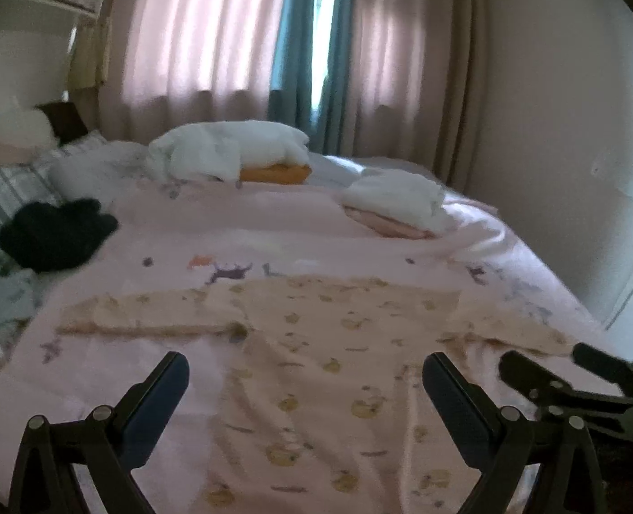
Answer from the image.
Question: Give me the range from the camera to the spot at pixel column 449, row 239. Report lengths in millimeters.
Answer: 723 millimeters

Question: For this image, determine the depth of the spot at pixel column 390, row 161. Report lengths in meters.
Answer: 1.400 meters

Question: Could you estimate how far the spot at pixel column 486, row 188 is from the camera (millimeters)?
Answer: 1426 millimeters

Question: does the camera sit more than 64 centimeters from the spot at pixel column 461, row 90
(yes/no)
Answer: Yes

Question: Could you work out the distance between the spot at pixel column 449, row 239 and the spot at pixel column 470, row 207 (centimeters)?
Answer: 32.5 centimeters

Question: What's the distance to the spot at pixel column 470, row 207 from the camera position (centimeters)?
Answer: 93.2 centimeters

